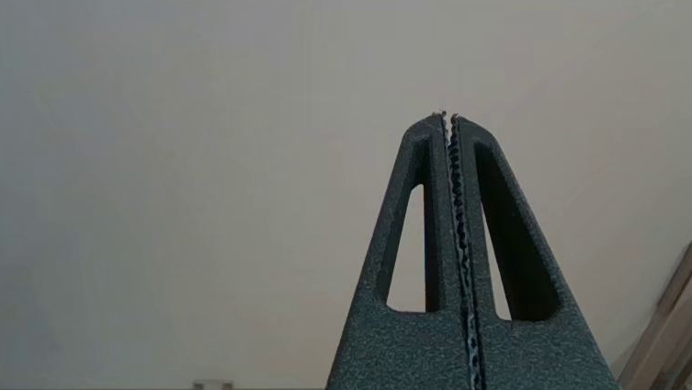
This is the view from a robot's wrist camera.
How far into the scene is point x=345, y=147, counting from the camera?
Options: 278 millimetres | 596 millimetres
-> 596 millimetres
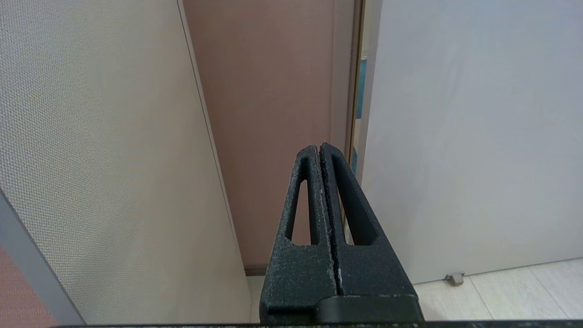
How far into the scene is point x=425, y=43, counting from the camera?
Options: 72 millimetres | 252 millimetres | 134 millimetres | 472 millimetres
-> 472 millimetres
